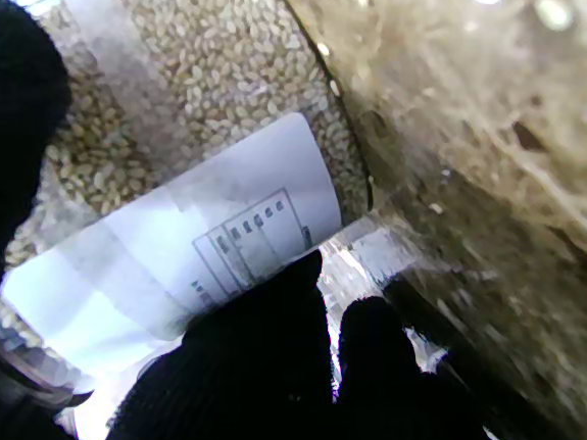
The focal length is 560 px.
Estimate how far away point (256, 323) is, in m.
0.114
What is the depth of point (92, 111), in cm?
9.9
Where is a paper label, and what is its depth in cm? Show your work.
Location: (200, 232)
Opposite edges: (41, 331), (329, 170)
Span in the image = sqrt((329 - 41)**2 + (331 - 170)**2) = 330 px
Real span ~ 6.1 cm
Distance from the camera = focal length * real span / span in the image = 560 * 6.1 / 330 = 10.4 cm
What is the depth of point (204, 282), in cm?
10.9
